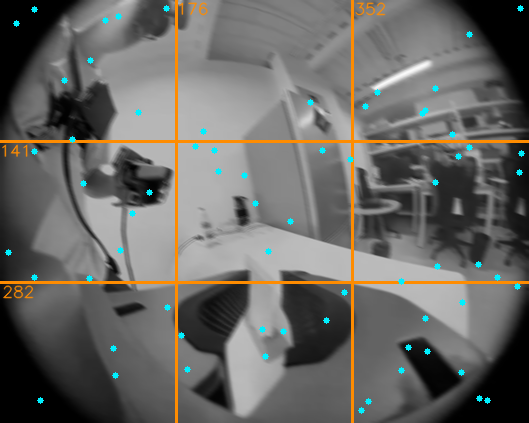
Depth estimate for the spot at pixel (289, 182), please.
678 mm.
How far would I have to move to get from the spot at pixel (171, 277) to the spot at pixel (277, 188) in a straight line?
721 mm.
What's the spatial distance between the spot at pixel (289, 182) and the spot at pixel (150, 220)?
1046 mm.
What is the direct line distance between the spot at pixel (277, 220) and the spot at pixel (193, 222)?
661 mm.
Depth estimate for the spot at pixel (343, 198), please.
793 mm.
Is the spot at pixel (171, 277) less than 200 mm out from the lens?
No.
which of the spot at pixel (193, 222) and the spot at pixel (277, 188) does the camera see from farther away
The spot at pixel (193, 222).
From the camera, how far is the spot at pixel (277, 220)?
846 mm.
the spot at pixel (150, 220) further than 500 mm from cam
Yes.
